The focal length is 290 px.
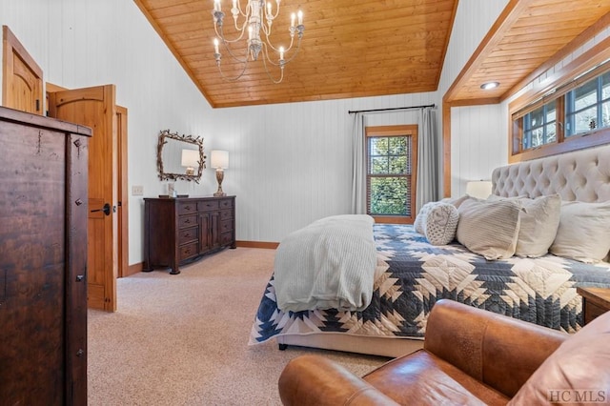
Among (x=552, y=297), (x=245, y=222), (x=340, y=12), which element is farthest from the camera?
(x=245, y=222)

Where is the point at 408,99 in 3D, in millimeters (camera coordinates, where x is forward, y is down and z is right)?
(4496, -1609, 1609)

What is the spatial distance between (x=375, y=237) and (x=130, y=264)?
10.0 feet

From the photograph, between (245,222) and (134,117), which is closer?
(134,117)

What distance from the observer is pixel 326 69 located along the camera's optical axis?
14.2 ft

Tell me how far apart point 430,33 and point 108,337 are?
15.1 feet

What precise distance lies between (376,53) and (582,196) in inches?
118

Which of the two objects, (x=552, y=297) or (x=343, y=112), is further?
(x=343, y=112)

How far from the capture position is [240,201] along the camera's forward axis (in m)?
5.31

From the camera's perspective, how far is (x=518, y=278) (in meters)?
1.55

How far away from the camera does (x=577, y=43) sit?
2.13 meters

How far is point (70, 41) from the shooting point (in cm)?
290

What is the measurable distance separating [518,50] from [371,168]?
2.56 metres

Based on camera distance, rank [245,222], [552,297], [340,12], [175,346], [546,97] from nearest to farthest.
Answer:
[552,297] < [175,346] < [546,97] < [340,12] < [245,222]

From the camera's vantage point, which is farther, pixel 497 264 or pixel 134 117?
pixel 134 117

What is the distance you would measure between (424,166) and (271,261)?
2662 millimetres

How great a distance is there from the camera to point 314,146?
495cm

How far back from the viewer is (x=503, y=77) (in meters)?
2.87

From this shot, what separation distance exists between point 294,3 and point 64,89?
2.68 metres

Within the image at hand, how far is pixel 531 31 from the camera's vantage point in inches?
81.0

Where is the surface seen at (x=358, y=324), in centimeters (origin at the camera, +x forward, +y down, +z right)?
(169, 71, 32)

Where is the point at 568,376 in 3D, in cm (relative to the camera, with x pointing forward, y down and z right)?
(47, 28, 43)

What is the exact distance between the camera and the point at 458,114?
144 inches
